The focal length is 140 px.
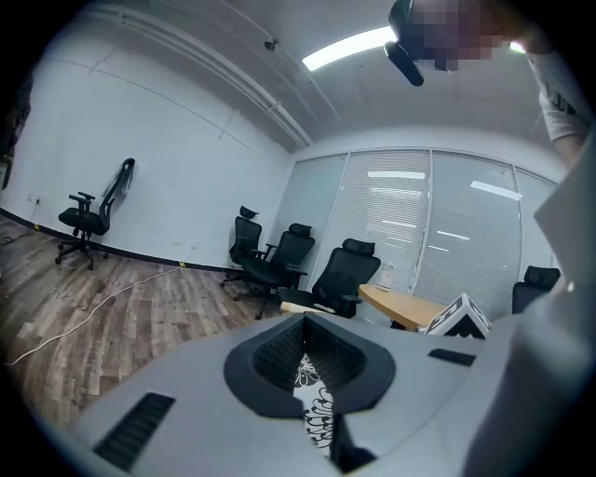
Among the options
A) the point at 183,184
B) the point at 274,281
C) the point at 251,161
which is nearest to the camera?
the point at 274,281

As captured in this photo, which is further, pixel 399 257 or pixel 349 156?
pixel 349 156

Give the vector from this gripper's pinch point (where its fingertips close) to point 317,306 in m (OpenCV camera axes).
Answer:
(0.123, 0.447, 0.881)

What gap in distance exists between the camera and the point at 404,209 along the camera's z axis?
1223 millimetres

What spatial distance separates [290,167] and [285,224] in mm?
1167

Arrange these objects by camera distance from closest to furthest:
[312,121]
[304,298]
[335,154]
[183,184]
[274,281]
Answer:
[304,298] → [274,281] → [183,184] → [335,154] → [312,121]

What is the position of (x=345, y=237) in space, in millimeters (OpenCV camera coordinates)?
(524, -38, 1576)

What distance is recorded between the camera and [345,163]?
69.43 inches

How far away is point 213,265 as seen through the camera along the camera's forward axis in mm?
2019

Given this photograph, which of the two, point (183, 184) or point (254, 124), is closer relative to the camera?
point (183, 184)

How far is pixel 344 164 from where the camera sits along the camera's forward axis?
1.78m

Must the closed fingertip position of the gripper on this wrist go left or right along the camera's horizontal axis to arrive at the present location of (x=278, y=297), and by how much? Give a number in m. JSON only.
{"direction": "left", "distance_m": 0.161}

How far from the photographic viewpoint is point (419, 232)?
1.10 m

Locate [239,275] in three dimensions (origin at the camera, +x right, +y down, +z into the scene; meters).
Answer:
(-0.864, 0.506, 1.910)

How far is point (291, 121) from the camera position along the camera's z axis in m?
1.84

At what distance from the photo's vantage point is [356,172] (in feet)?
5.38

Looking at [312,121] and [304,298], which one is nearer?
[304,298]

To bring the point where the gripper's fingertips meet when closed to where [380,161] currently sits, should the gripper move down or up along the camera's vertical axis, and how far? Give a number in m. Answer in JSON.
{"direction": "up", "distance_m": 1.024}

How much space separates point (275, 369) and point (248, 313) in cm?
149.3

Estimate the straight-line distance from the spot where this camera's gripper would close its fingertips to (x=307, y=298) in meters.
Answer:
1.10

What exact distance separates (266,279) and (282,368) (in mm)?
1307

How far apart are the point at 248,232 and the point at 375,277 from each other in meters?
1.83

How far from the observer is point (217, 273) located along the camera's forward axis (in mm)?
2005

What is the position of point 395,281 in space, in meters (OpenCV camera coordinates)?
(0.904, 0.393, 1.153)

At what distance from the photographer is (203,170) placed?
5.273 ft

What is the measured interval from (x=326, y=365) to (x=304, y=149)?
2.90m

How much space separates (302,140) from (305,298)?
2555mm
